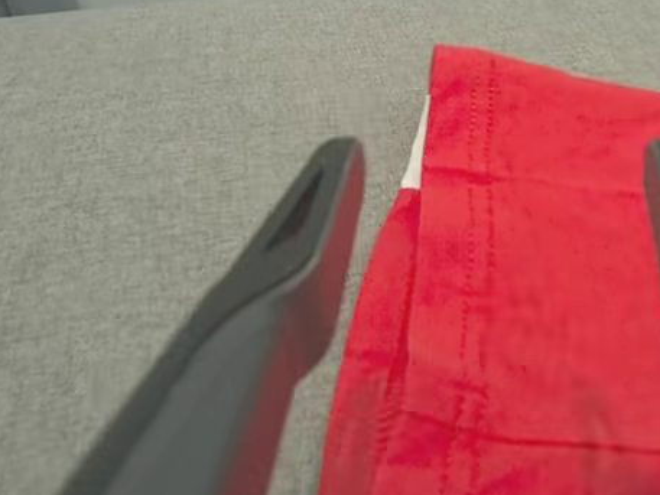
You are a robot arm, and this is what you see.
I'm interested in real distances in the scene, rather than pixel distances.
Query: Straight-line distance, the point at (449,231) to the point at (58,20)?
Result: 0.18 meters.
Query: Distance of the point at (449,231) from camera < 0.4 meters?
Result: Yes.
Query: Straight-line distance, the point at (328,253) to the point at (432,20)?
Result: 0.19 meters.
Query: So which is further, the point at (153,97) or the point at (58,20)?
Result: The point at (58,20).
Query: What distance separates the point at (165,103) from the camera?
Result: 0.23 meters.
